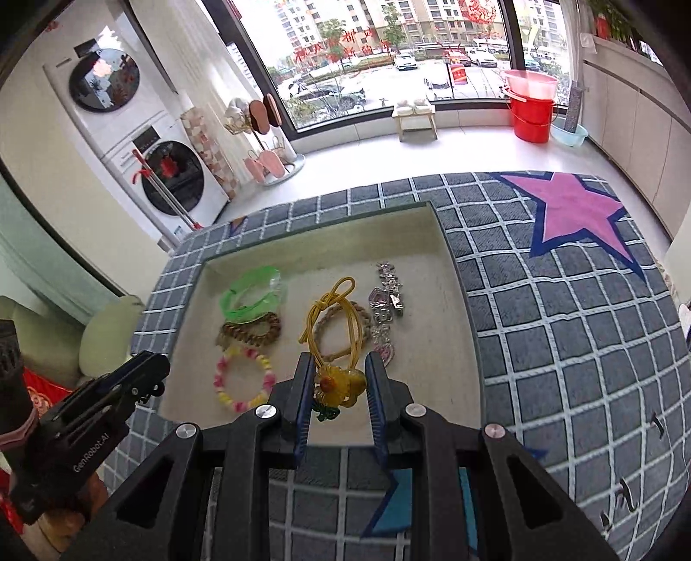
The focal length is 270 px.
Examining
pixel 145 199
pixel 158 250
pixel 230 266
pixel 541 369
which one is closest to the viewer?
pixel 541 369

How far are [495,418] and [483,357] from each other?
0.048 meters

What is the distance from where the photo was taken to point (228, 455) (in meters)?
0.058

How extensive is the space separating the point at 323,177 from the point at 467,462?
1623 mm

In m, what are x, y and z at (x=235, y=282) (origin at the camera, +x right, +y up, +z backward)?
(-0.119, 0.014, -0.291)

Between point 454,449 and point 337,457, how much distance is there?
0.454ft

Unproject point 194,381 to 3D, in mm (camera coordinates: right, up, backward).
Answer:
(-158, -95, -251)

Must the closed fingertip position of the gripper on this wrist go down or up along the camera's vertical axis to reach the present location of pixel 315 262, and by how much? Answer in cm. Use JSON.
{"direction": "up", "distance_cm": 7.2}

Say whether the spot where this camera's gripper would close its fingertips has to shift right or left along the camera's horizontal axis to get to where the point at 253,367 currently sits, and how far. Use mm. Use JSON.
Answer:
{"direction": "left", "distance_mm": 81}

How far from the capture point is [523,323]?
0.177 metres

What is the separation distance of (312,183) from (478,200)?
138.9cm

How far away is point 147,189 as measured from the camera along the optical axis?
108.2cm

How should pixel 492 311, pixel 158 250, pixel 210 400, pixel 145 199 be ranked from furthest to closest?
pixel 145 199 > pixel 158 250 > pixel 210 400 > pixel 492 311

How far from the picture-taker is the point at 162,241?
1.239 metres

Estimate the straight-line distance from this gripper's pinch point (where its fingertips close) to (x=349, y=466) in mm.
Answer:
96

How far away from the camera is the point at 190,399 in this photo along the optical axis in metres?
0.239

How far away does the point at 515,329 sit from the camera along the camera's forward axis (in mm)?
177

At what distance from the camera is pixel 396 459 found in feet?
0.221

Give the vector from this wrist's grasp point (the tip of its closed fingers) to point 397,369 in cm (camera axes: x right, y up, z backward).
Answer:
(4.4, -2.0, -6.4)

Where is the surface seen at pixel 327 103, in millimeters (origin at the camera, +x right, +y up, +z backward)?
(-82, 1368, -1541)

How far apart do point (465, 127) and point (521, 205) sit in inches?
66.51

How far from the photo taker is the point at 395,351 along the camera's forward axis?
0.665 feet

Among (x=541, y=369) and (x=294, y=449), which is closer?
(x=294, y=449)

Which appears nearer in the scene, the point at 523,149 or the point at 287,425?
the point at 287,425

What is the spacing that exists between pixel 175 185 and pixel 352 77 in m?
1.344

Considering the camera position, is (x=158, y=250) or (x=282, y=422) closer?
(x=282, y=422)

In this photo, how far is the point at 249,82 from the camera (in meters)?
1.286
